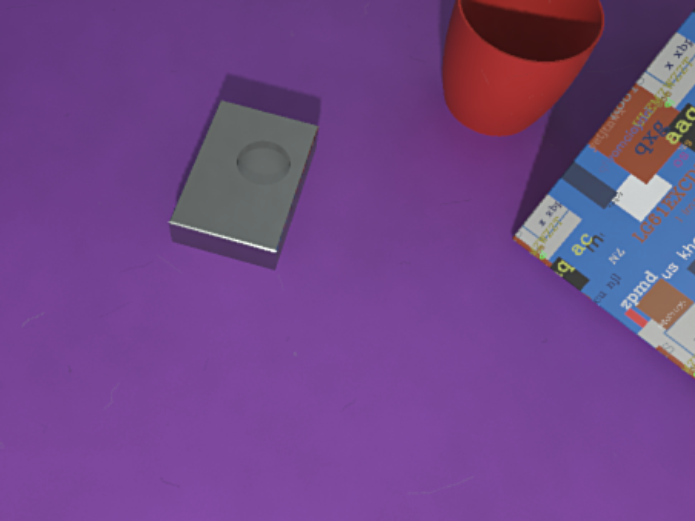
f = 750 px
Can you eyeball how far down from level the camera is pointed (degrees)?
61 degrees
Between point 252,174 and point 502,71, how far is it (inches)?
4 inches
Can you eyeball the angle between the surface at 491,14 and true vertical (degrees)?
7 degrees
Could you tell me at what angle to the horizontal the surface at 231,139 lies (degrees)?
0 degrees
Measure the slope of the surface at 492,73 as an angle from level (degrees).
88 degrees
